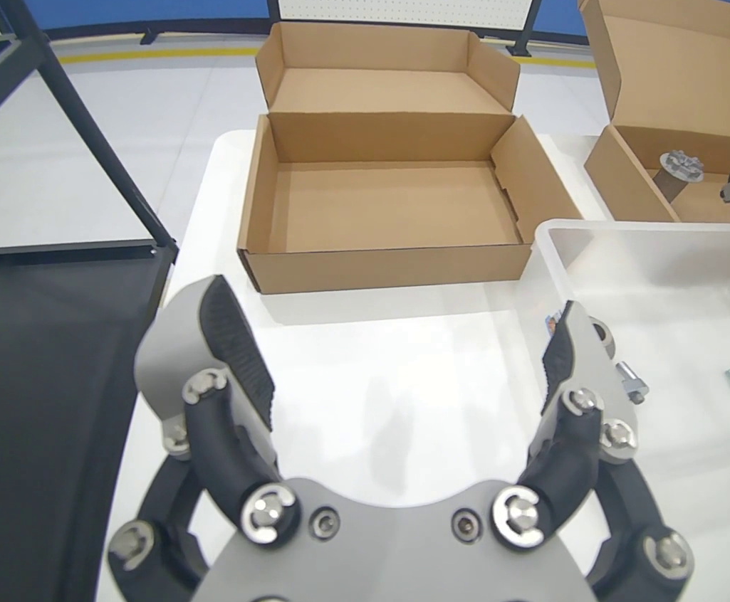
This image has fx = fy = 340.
### For this image, is pixel (35, 169) less than 500 mm away from the camera?
Options: No | Yes
No

### Tell me which of pixel (290, 217) and pixel (365, 96) is more distant from the lens.
Options: pixel (365, 96) | pixel (290, 217)
pixel (365, 96)

### Which of pixel (186, 516) or pixel (233, 176) is the shorter distance from the camera?
Options: pixel (233, 176) | pixel (186, 516)
pixel (186, 516)

### How far into the scene is pixel (81, 65), counting from the camera?
Options: 1462 mm | 2830 mm
1462 mm

### Checking: how far is pixel (394, 186) from my camera right now?
Options: 1366 mm | 761 mm | 236 mm | 424 mm
424 mm

### how far is it pixel (394, 186) to pixel (35, 169)
Options: 1391 mm | 2339 mm
1391 mm

